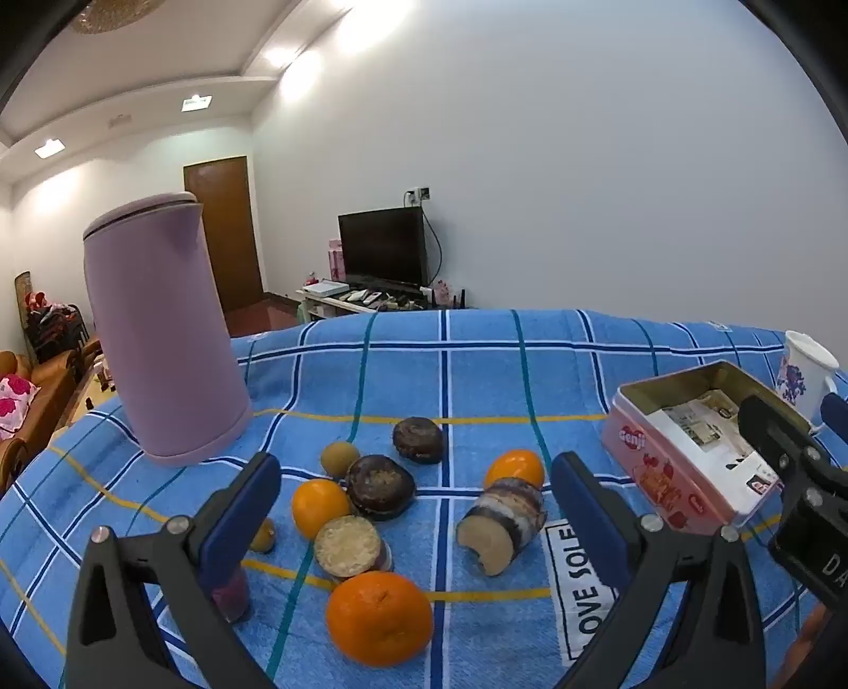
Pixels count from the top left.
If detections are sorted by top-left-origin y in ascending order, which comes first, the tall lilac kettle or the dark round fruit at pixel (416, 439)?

The tall lilac kettle

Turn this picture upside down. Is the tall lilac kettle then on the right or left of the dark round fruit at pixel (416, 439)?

Right

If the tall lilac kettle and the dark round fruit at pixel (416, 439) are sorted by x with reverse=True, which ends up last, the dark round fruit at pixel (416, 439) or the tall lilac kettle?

The tall lilac kettle

